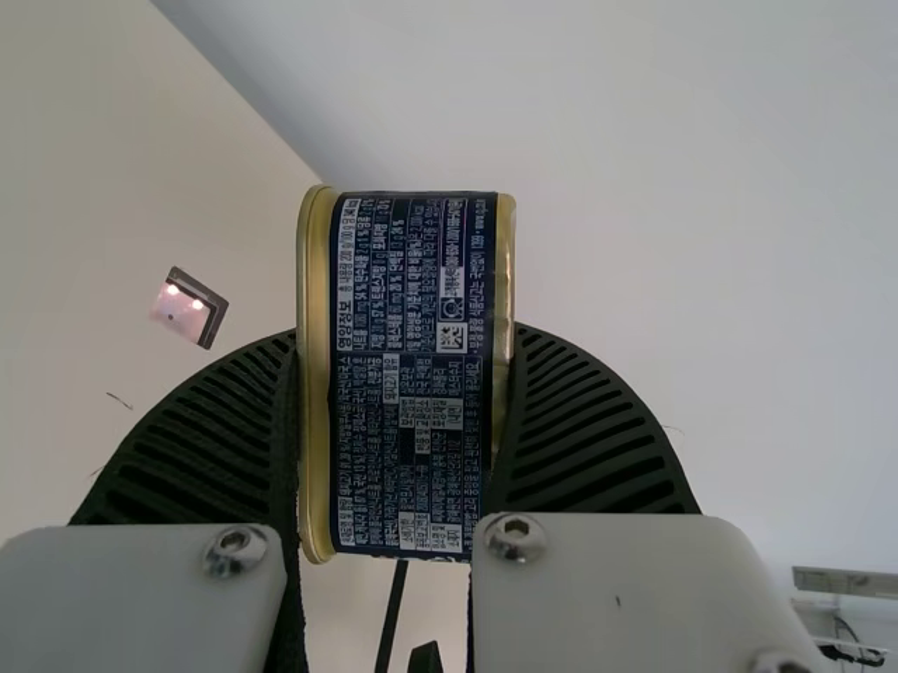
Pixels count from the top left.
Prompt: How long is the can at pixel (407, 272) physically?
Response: 0.079m

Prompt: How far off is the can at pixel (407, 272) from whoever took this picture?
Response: 0.115m

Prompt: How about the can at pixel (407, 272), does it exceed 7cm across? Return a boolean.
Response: False

